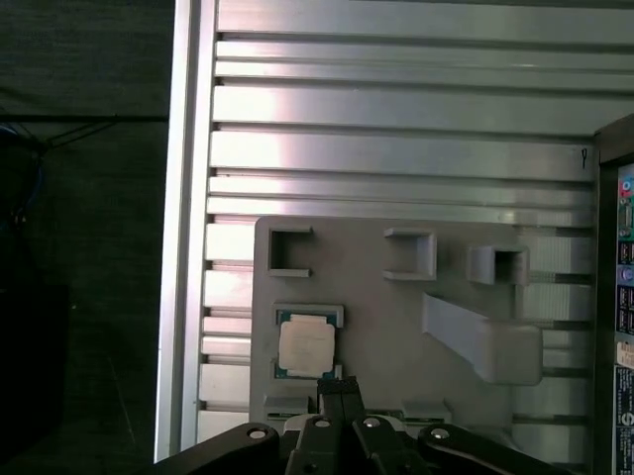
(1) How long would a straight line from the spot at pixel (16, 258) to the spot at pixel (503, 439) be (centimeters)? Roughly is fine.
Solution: 136 cm
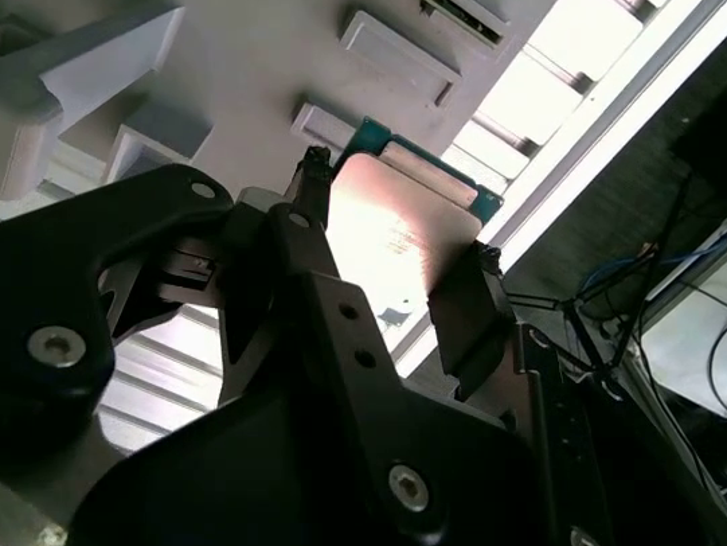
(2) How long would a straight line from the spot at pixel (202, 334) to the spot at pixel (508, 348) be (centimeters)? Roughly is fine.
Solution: 27 cm
